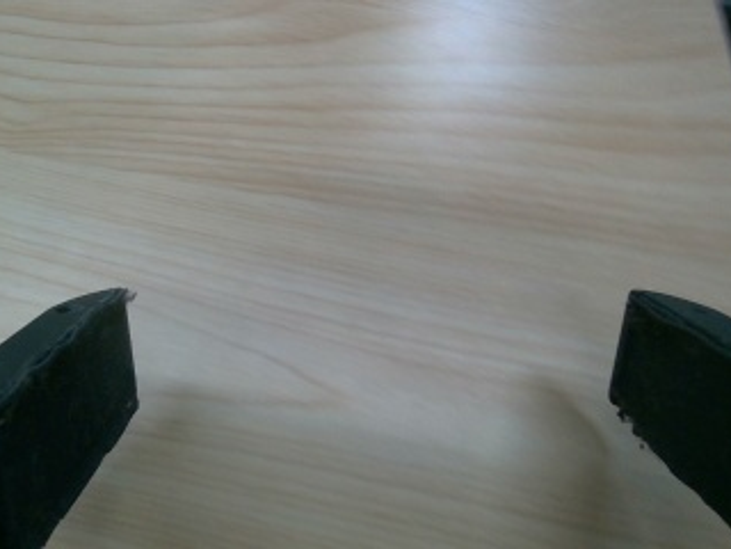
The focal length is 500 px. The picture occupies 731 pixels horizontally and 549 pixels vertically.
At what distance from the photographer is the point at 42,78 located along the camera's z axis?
0.148 m

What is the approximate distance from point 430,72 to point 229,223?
0.258ft

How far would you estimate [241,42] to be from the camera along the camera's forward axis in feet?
0.523

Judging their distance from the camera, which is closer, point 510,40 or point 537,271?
point 537,271

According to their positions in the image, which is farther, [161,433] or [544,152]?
[544,152]

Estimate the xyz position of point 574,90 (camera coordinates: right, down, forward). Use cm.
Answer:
(6.3, -5.5, 15.4)

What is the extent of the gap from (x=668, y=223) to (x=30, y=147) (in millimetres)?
175

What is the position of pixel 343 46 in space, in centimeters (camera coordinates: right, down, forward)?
(-0.7, -7.3, 16.0)

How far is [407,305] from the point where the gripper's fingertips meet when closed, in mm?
11

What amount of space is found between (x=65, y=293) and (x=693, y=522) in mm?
149

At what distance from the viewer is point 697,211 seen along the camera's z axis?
134mm

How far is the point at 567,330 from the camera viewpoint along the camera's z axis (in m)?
0.119

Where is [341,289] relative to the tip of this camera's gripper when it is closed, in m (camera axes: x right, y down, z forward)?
(-0.007, -0.003, 0.008)

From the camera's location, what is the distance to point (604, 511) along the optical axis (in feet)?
0.345

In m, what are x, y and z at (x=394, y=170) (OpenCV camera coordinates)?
(0.008, -0.028, 0.137)

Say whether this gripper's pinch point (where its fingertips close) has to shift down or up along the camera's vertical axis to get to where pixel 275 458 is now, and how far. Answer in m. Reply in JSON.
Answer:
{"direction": "down", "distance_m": 0.033}

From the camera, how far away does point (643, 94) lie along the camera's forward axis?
154 mm

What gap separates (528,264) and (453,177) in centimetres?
3.1

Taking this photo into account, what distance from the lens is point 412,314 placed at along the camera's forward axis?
0.392 feet

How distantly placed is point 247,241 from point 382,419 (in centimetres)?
5.6

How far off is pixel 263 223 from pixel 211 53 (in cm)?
6.7

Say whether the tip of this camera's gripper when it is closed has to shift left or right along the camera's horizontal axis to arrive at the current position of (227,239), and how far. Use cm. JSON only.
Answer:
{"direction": "left", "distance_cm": 3.7}

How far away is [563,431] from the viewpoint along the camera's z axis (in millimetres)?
111

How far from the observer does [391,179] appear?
0.444ft
